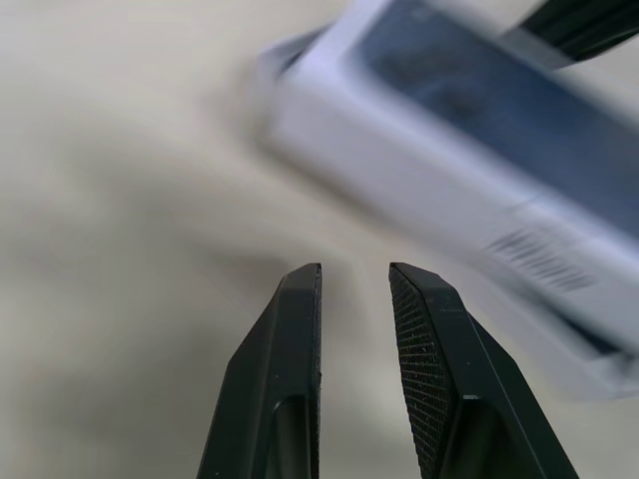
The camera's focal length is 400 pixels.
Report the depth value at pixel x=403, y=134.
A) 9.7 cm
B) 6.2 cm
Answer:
A)
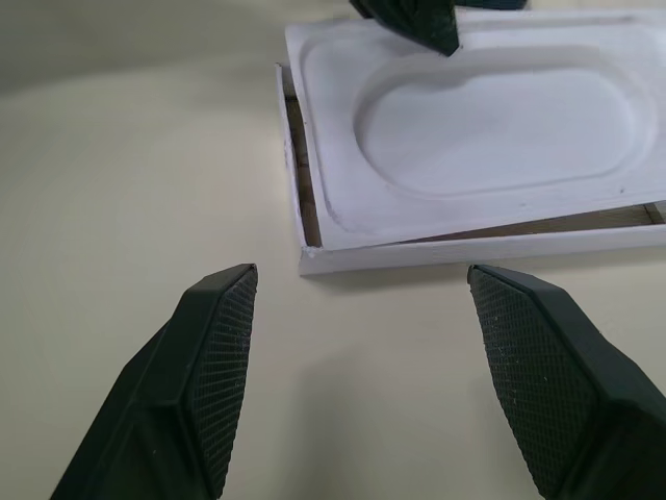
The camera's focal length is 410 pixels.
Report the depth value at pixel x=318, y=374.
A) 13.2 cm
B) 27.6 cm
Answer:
A)
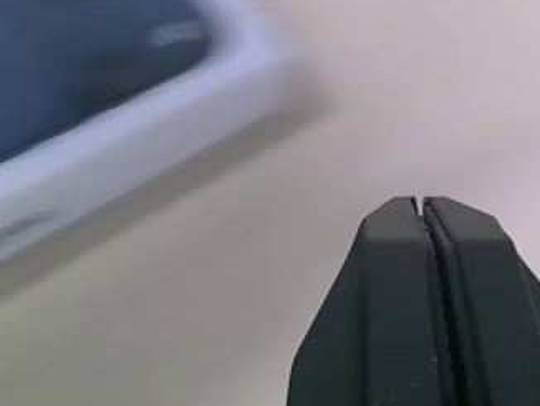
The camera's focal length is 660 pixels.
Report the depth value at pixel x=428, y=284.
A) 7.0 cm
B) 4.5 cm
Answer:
A)
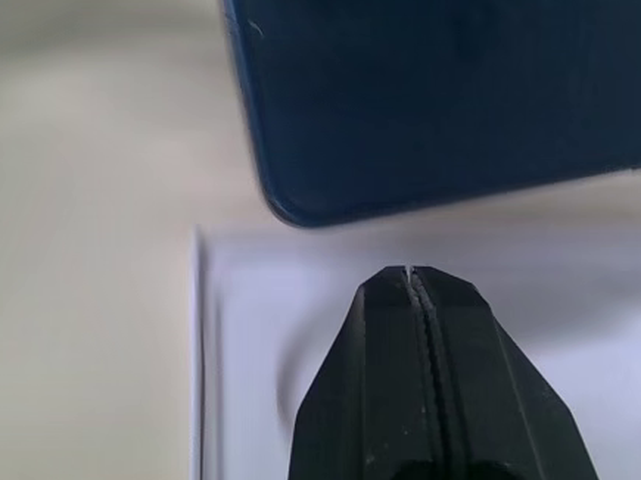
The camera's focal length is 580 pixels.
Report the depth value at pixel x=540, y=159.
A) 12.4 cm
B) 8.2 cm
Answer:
A)
